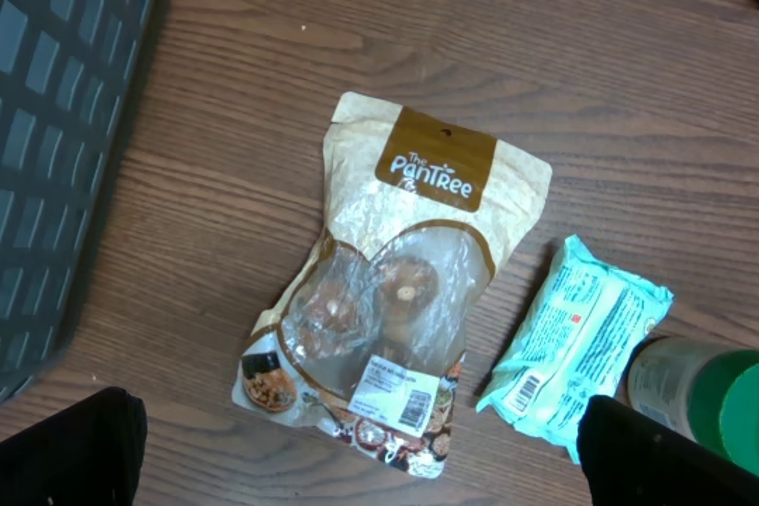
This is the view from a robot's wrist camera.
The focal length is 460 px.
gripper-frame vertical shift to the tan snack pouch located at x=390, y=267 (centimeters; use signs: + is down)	6.0
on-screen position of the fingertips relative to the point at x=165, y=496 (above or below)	above
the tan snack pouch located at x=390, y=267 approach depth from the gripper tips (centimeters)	18.1
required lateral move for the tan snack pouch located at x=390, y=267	right
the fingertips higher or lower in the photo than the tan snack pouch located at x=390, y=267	lower
